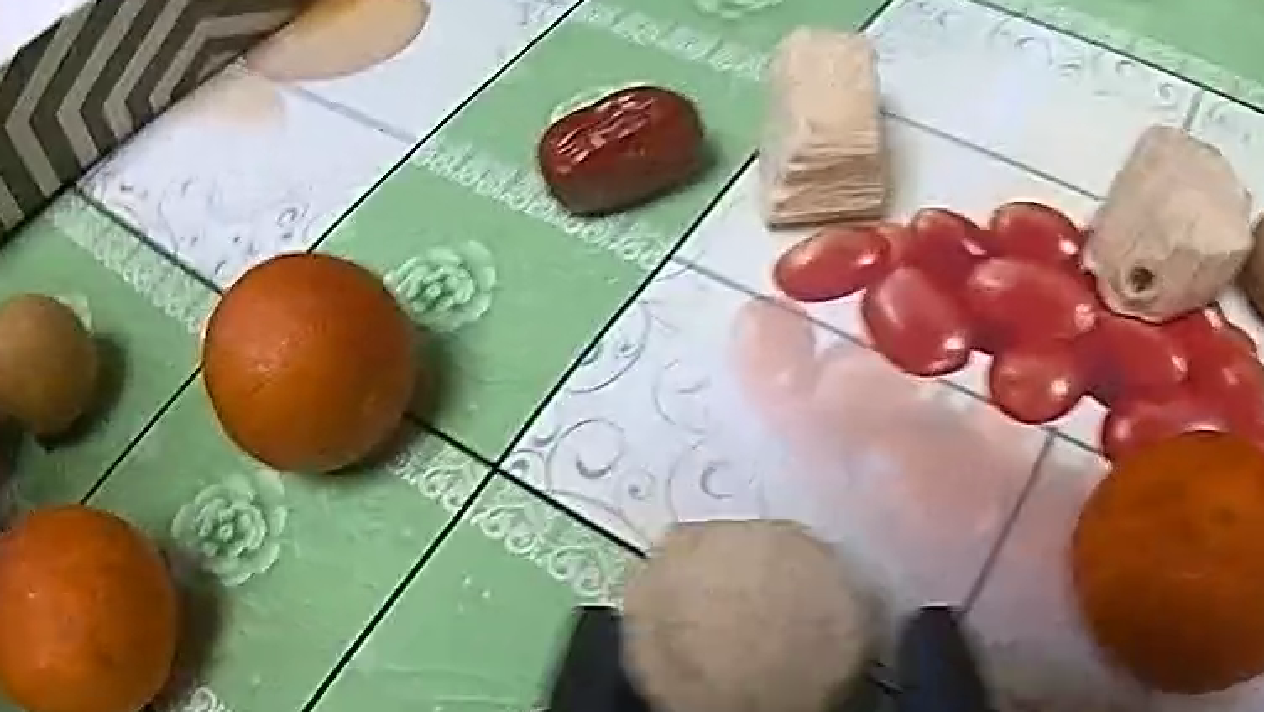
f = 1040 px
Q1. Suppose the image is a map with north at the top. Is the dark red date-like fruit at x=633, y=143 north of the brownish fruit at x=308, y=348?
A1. Yes

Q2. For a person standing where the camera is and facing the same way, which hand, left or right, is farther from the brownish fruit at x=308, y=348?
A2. Right

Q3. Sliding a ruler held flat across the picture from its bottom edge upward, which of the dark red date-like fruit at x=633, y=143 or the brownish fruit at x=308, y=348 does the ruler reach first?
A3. The brownish fruit

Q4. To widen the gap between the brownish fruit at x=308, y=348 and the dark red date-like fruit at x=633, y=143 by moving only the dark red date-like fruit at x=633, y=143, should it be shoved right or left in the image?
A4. Right

